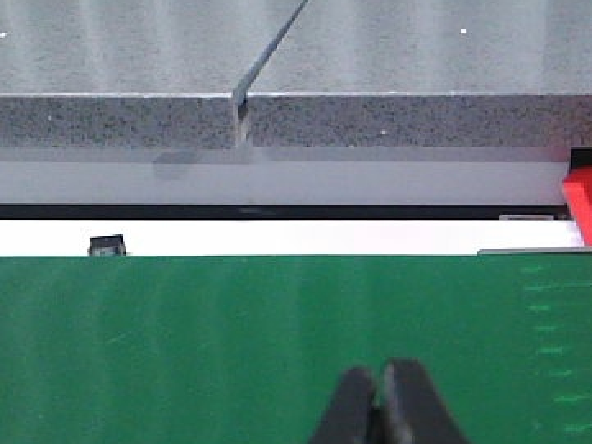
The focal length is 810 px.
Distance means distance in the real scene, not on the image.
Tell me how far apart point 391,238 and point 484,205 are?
7.5 cm

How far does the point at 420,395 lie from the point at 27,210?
1.810ft

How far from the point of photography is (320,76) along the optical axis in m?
0.553

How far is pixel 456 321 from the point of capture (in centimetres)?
33.0

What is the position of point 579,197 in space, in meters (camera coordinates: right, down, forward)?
(0.184, -0.016, 0.510)

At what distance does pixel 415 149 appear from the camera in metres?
0.543

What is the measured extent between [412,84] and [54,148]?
0.246 m

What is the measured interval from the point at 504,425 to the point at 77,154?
0.397 m

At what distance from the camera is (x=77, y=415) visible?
29.8 centimetres

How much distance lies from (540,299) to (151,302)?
0.168 meters

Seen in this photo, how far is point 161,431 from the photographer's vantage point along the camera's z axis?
286mm

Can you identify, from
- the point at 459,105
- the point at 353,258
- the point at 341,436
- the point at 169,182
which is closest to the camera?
the point at 341,436

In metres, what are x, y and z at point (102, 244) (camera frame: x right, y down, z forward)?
(-0.123, 0.014, 0.533)

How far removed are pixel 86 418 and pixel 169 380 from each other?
0.032 m

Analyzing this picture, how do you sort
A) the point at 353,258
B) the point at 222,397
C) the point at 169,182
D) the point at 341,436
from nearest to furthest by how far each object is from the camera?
the point at 341,436 < the point at 222,397 < the point at 353,258 < the point at 169,182

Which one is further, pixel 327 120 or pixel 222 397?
pixel 327 120

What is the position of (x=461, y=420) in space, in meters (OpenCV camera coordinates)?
(0.057, 0.069, 0.277)

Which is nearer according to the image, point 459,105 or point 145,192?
point 459,105

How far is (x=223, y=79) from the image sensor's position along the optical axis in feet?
1.834

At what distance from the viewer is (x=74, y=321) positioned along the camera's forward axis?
0.351m

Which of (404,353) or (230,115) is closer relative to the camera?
(404,353)

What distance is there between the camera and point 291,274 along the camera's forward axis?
37.3 centimetres

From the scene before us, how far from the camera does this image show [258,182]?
1.884 feet
